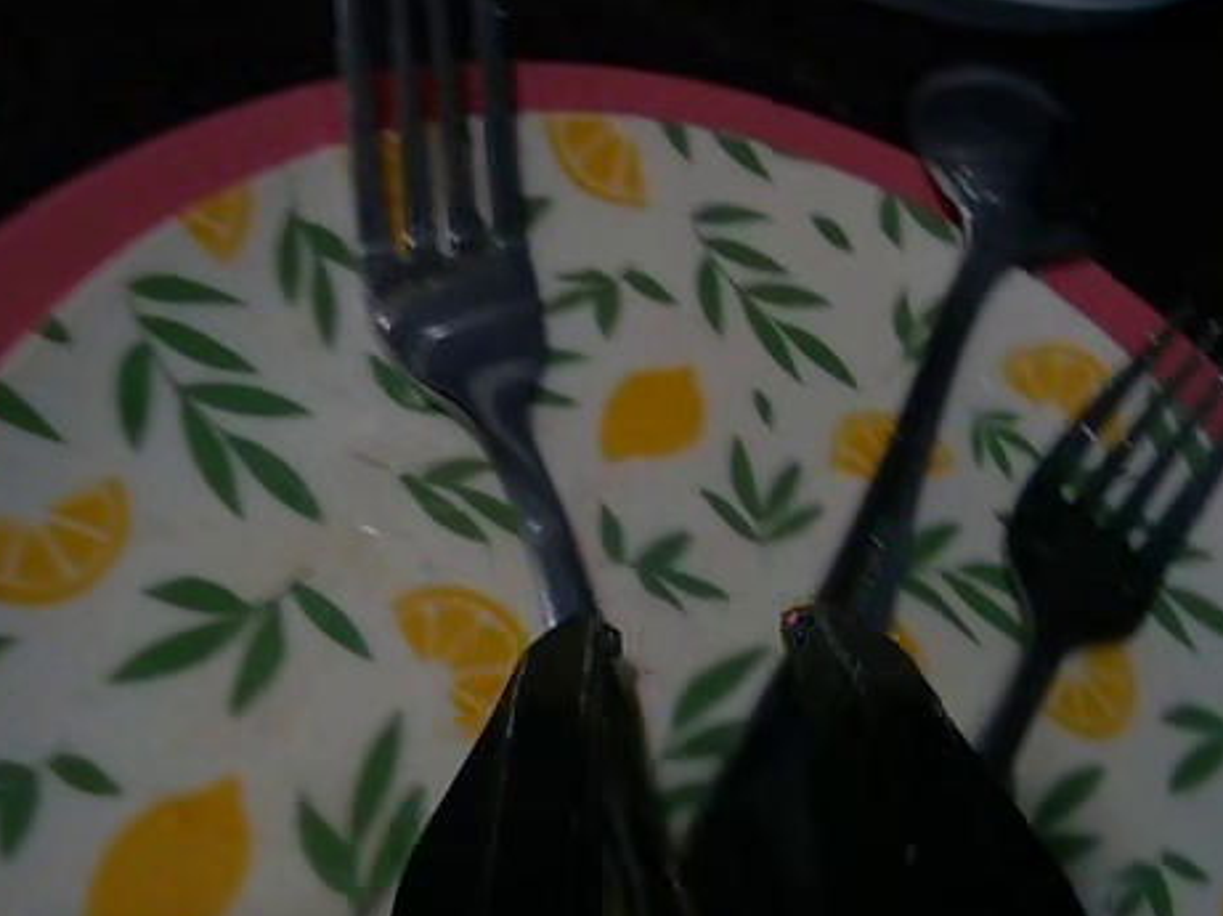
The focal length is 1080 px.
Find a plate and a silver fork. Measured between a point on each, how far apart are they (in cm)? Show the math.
Plate: at (144, 611), depth ~ 11.4 cm
Silver fork: at (457, 306), depth ~ 13.7 cm
Offset across the image ~ 4.7 cm
Depth offset = 13.7 - 11.4 = 2.3 cm
Distance = sqrt(offset across the image**2 + depth offset**2) = sqrt(4.7**2 + 2.3**2) = 5.2 cm
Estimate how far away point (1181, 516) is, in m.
0.16
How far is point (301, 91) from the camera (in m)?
0.15
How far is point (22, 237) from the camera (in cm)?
12.7
